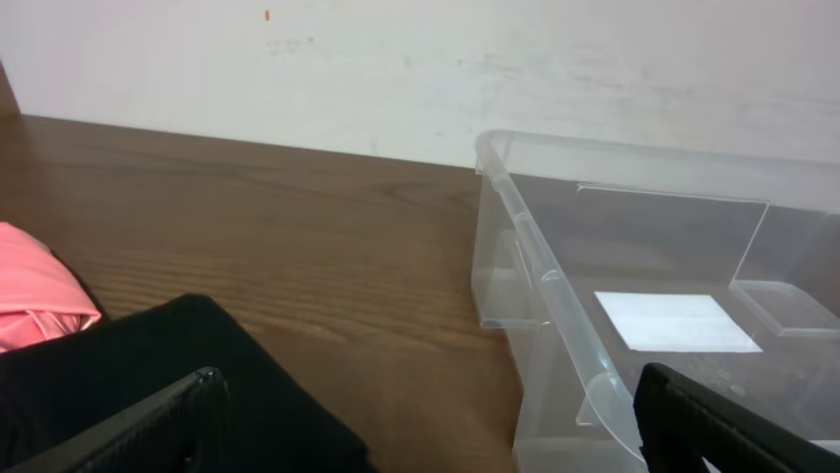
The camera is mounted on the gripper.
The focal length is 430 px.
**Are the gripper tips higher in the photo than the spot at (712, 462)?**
Yes.

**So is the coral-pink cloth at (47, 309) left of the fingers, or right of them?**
left

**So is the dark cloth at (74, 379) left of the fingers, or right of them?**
left

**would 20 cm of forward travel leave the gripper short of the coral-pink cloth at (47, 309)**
No.

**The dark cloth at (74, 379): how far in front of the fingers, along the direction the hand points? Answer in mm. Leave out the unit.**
85

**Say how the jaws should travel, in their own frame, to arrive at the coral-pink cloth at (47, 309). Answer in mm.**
237 to the left, 86 down and 148 forward

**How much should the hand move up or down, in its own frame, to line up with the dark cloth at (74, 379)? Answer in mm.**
82 down

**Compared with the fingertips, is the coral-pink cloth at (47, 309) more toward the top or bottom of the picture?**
Top.

